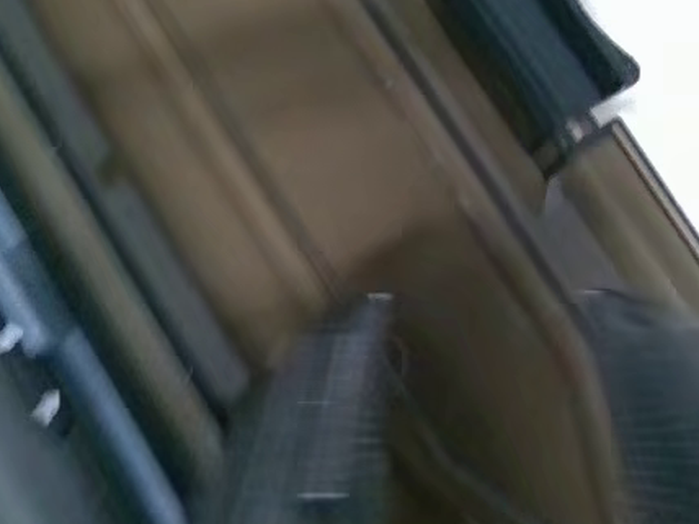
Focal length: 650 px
[INFO] the spot at pixel (657,325) observed depth: 2.9 in
[INFO] more distant: the spot at pixel (126,324) or the spot at pixel (386,106): The spot at pixel (386,106)
[INFO] depth to the spot at pixel (108,319): 3.9 in
[INFO] nearer the camera, the spot at pixel (526,314) or the spot at pixel (668,333): The spot at pixel (668,333)
[INFO] distance between the spot at pixel (386,106) and the spot at pixel (657,325): 2.8 in
